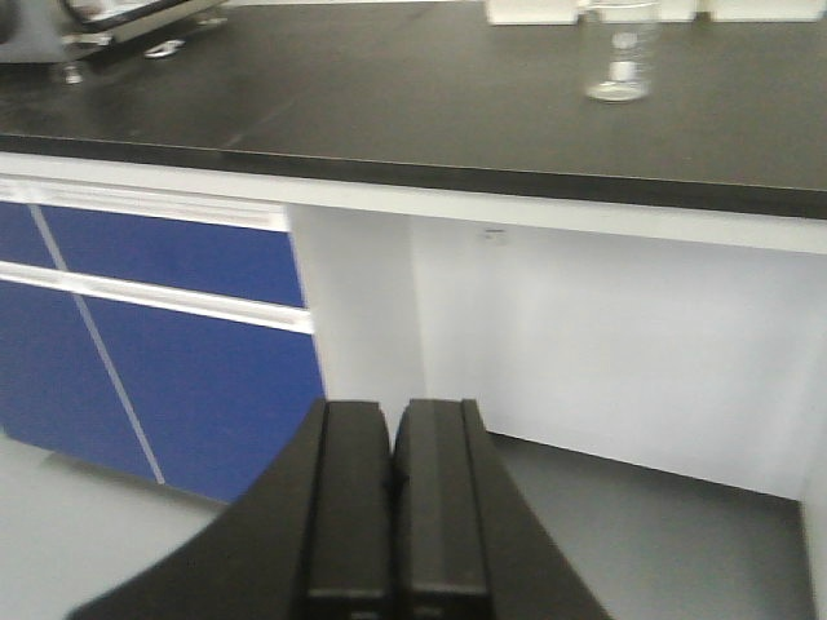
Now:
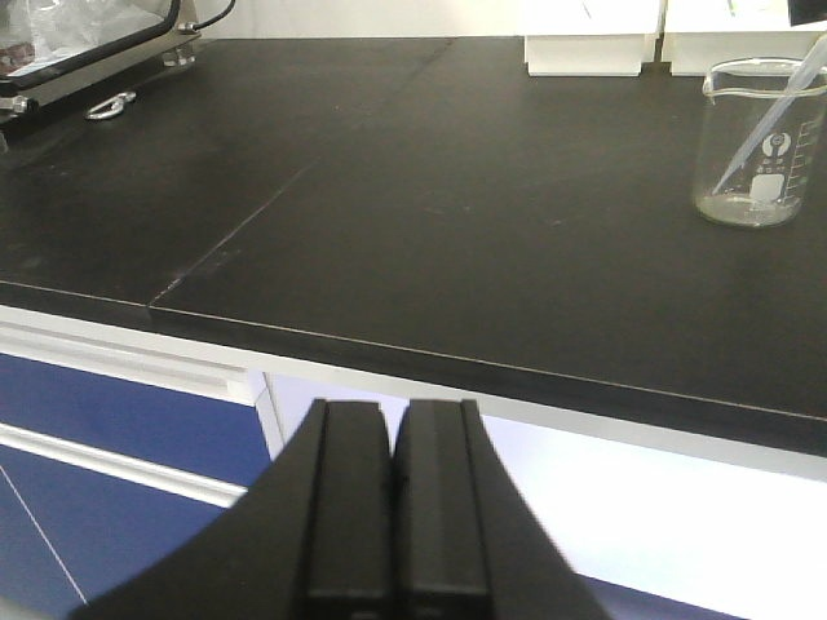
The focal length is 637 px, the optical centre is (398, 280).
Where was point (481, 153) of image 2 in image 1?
[447, 69]
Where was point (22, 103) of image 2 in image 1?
[105, 38]
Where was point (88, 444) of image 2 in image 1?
[159, 287]
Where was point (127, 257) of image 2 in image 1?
[200, 129]
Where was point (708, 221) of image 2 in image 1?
[594, 99]
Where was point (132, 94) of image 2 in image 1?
[180, 41]
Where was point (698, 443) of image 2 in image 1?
[559, 203]
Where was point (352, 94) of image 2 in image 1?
[353, 39]
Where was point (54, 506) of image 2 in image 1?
[123, 352]
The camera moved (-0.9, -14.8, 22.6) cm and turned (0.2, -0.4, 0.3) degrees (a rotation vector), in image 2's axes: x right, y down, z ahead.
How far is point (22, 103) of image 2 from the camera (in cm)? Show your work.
In image 1: (105, 38)
Lens distortion: small
Without the rotation = (105, 38) rotated by (-0.2, 0.4, -0.3) degrees = (110, 43)
Disparity in x = 110 − 22 = 88 px
Pixels from centre = 110 − 398 = -288 px
Depth = (focal length × move right − pixels from centre × move ahead) / disparity = (637 × (-0.9) − (-288) × 22.6) / 88 = (-573.3 − (-6508.8)) / 88 = 5935.5 / 88 = 67.4 cm
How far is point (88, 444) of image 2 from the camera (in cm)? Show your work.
In image 1: (159, 287)
Lens distortion: small
Without the rotation = (159, 287) rotated by (-0.2, 0.4, -0.3) degrees = (164, 290)
Disparity in y = 290 − 444 = -154 px
Pixels from centre = 290 − 280 = 10 px
Depth = (focal length × move down − pixels from centre × move ahead) / disparity = (637 × (-14.8) − 10 × 22.6) / (-154) = (-9427.6 − 226) / (-154) = -9653.6 / (-154) = 62.7 cm
